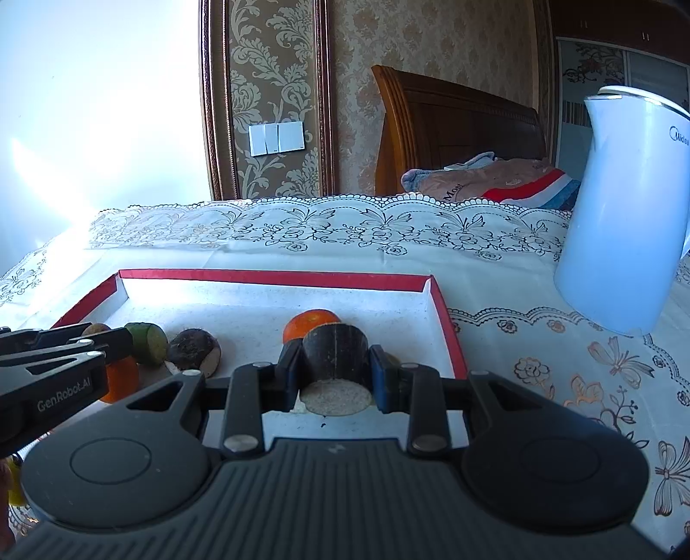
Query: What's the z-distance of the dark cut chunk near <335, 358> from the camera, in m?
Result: ~0.123 m.
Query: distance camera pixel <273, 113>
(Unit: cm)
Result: ~86.0 cm.
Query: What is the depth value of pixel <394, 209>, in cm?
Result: ~52.8 cm.
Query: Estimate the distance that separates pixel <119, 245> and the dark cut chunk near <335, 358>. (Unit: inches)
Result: ~19.4 in.
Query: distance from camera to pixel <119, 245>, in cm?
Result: ~44.9 cm.
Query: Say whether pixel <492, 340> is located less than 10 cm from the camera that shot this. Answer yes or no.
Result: No.
